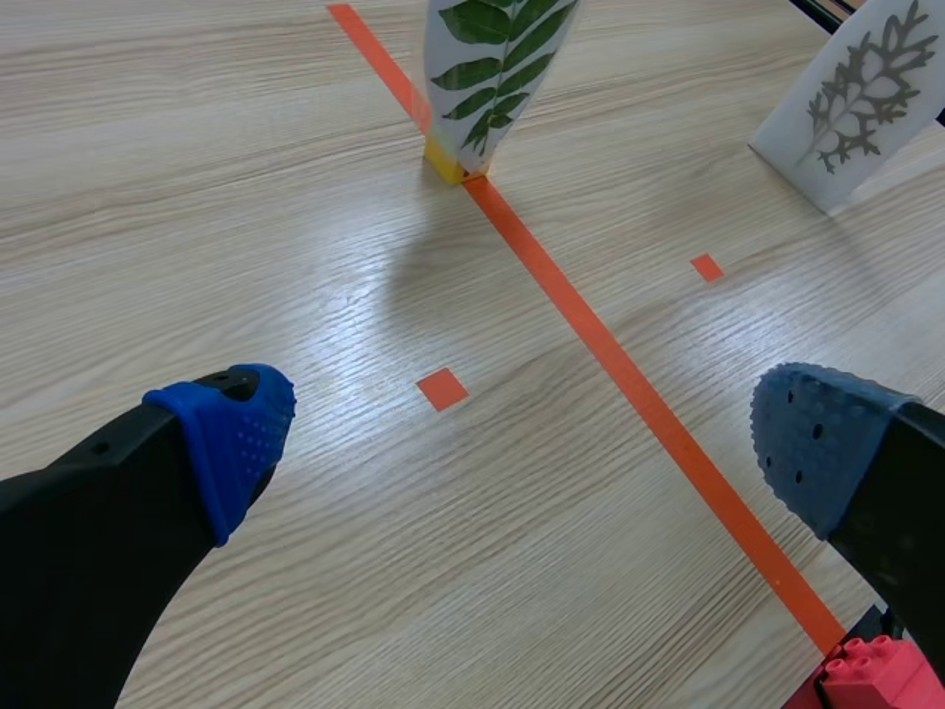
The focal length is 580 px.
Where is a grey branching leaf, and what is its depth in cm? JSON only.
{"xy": [871, 89], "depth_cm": 39.7}
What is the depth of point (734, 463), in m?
0.32
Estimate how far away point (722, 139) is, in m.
0.47
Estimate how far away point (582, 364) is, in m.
0.33
